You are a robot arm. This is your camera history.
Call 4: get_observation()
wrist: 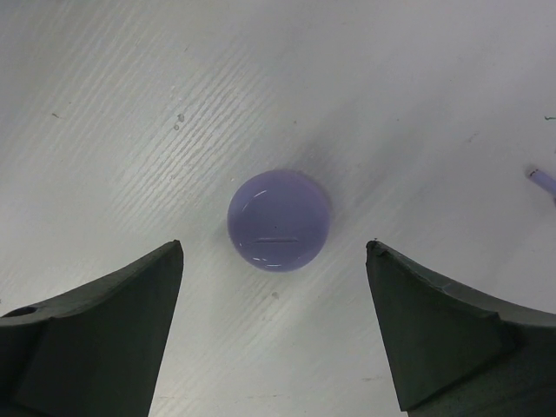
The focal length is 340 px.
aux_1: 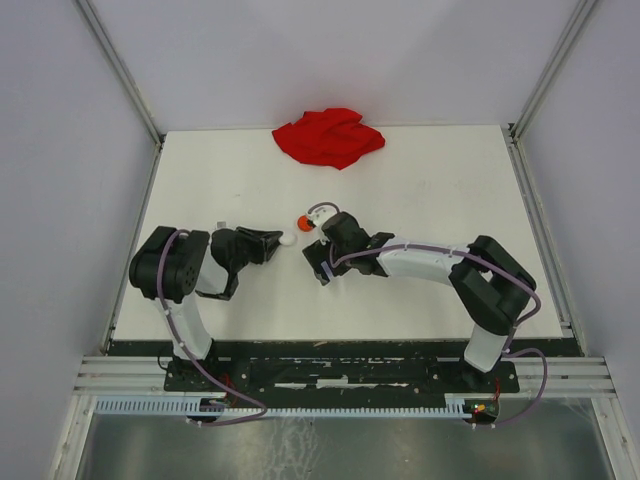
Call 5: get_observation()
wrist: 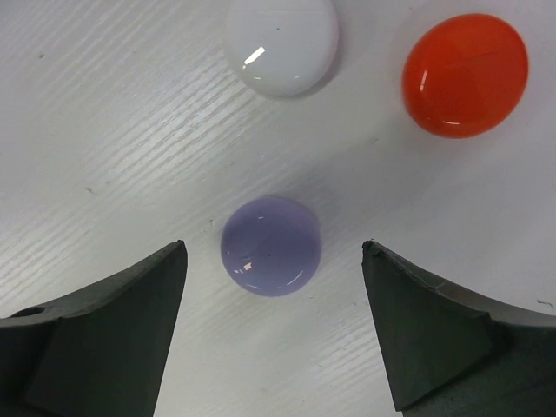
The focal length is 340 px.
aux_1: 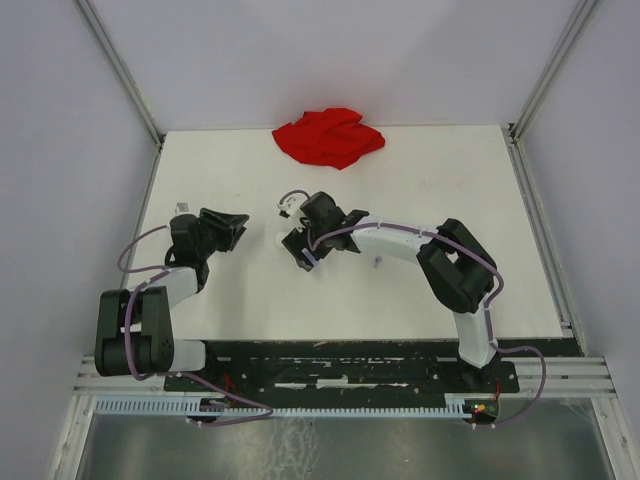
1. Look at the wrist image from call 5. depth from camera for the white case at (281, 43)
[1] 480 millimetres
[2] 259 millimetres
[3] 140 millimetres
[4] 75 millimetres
3
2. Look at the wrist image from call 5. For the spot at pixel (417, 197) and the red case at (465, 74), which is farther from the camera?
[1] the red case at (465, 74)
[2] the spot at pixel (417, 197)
2
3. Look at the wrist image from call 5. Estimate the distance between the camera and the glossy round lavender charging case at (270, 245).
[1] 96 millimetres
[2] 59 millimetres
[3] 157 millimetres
3
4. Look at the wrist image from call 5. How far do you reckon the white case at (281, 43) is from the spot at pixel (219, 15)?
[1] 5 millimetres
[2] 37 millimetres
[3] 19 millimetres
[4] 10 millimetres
2
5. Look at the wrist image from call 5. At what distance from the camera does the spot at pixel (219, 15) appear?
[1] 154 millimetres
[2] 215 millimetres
1
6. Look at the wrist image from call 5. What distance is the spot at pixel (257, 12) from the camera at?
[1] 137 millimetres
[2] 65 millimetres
1
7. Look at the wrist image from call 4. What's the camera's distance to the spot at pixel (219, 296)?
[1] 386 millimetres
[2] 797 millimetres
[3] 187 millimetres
3
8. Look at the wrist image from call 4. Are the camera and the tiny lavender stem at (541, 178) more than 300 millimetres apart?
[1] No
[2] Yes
1
